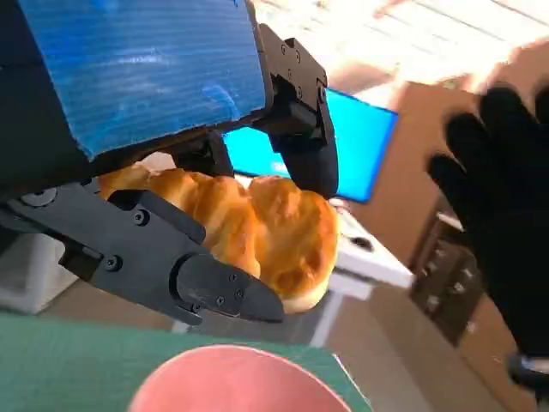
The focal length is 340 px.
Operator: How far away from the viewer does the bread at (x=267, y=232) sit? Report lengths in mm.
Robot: 137 mm.
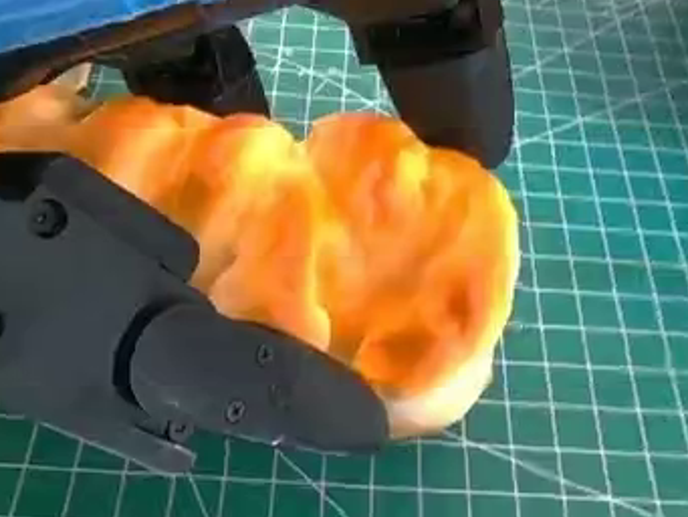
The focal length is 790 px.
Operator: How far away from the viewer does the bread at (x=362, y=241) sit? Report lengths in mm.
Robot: 138 mm.
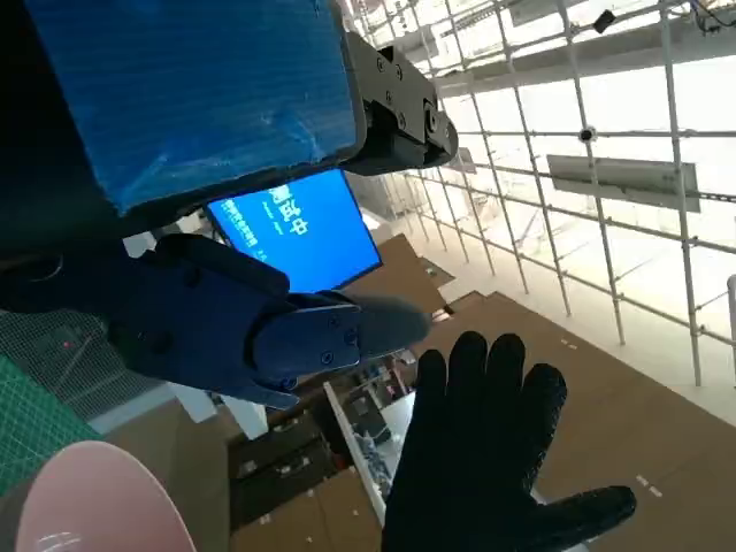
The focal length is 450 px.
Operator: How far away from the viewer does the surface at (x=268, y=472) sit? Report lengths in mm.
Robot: 2882 mm.
